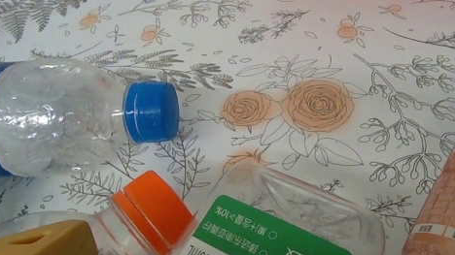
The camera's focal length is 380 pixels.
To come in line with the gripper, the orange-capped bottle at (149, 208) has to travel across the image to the right.
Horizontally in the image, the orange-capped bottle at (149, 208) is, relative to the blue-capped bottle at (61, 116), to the right.
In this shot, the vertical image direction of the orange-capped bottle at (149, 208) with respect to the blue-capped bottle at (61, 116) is down.
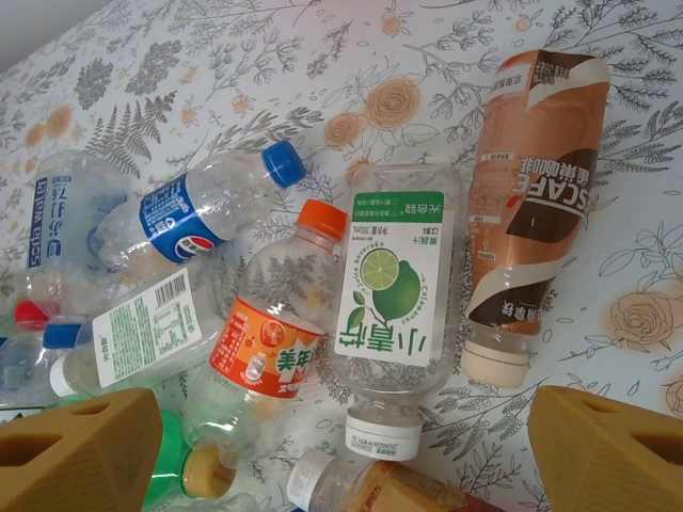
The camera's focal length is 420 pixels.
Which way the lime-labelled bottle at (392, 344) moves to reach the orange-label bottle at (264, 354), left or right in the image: left.
